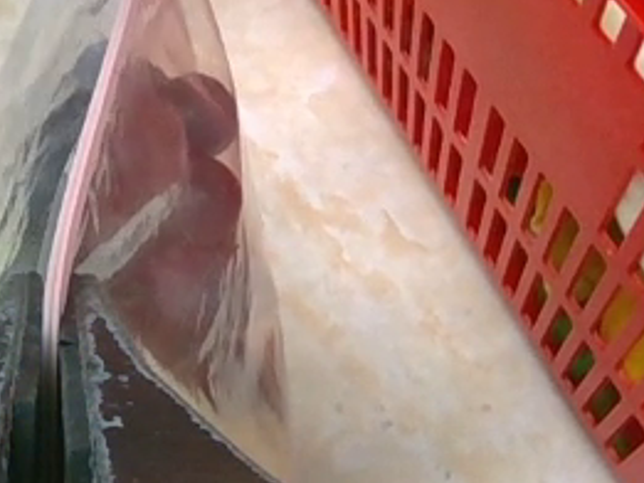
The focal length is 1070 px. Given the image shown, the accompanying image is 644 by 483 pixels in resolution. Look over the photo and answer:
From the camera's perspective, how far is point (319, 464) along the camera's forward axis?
16.94 inches

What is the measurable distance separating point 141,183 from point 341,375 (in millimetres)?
301

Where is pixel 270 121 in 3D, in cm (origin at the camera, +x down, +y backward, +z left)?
(-5.7, -51.3, 2.6)

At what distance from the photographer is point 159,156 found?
6.55 inches

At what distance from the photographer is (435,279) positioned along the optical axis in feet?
1.560

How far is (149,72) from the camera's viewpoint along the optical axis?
0.166 m

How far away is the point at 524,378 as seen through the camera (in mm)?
456

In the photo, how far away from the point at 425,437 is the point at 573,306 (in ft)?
0.273

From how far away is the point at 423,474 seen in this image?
0.432 metres

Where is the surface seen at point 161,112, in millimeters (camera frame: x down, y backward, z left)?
(-21, -170, 26)

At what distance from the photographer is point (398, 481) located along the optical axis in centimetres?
42.9

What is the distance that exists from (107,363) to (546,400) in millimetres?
364

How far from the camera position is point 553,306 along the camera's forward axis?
1.346 feet

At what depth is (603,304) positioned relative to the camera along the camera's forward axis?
0.369m

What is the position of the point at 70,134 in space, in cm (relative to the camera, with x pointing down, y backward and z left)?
(-1.4, -14.2, 3.4)
